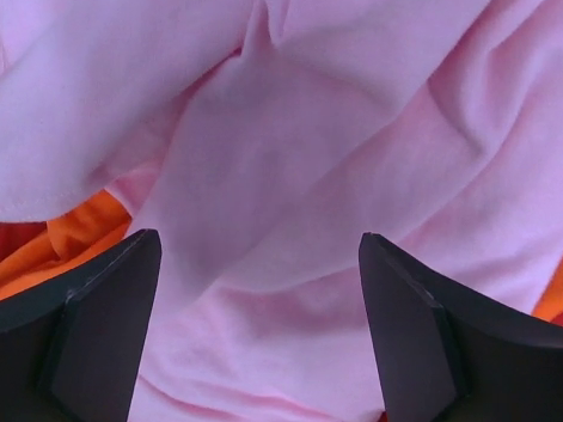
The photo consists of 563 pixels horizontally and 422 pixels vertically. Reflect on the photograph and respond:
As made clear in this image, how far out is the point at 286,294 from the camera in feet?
0.574

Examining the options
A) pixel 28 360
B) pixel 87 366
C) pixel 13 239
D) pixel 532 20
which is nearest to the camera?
pixel 28 360

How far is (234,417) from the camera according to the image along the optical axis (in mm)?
213

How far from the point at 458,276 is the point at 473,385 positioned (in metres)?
0.095

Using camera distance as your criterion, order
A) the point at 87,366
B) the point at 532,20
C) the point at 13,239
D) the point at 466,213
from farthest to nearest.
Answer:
1. the point at 13,239
2. the point at 466,213
3. the point at 532,20
4. the point at 87,366

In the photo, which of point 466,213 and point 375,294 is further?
point 466,213

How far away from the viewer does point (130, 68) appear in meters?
0.125

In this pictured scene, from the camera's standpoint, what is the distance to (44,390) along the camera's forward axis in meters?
0.074

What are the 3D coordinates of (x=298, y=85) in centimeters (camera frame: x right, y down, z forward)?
(0.4, -3.4, 12.5)

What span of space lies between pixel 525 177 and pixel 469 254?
0.031 metres

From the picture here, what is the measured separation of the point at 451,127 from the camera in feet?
0.449

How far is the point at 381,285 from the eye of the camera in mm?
124

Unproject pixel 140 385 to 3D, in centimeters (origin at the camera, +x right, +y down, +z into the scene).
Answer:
(-6.0, 7.4, 20.1)

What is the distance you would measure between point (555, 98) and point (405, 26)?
0.162 ft

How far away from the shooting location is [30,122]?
13.4cm

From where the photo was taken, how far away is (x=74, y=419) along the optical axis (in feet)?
0.282

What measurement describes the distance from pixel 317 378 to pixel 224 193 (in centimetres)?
9.1

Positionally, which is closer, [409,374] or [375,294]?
[409,374]

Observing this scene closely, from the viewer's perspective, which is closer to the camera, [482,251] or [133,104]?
[133,104]

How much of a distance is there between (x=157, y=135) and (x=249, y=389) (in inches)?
4.46

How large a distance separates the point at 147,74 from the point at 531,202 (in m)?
0.119

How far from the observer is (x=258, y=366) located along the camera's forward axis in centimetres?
19.1

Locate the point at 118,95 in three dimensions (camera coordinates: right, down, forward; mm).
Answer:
(-46, -32, 128)
